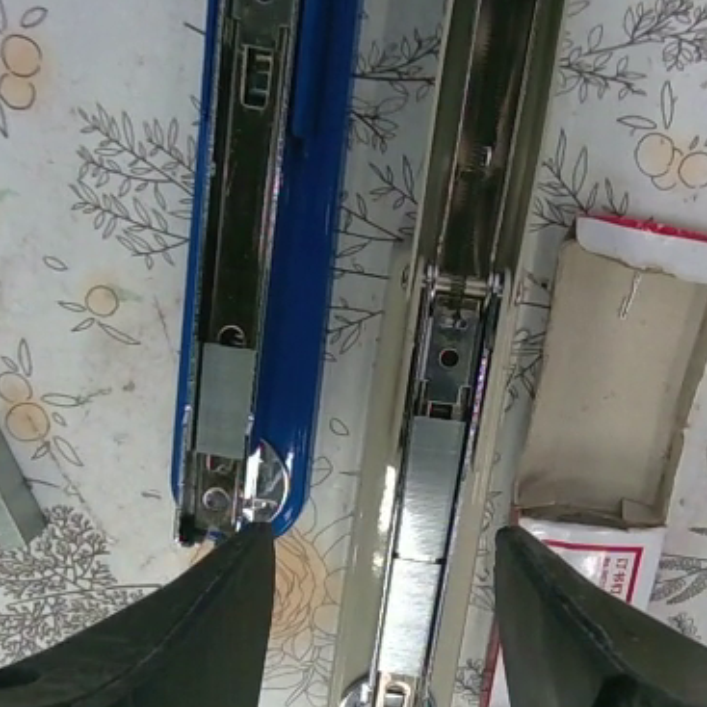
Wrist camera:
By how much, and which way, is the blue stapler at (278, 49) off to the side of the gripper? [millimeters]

left: 21 millimeters

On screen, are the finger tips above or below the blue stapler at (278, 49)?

below

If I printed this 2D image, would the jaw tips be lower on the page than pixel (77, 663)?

no

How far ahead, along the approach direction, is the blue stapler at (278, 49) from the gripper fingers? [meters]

about 0.072 meters

